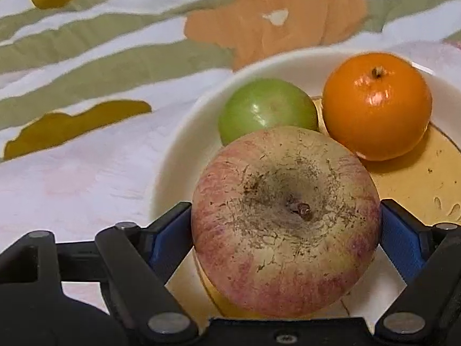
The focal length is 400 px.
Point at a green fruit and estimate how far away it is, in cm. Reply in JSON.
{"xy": [267, 110], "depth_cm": 20.4}
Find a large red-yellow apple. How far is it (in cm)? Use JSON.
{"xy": [284, 221], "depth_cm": 12.3}
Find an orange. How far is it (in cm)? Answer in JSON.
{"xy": [377, 104], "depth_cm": 20.2}
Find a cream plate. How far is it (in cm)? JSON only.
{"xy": [181, 158], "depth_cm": 21.6}
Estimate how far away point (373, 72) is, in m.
0.206
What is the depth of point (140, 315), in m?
0.063
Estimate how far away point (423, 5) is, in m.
0.597
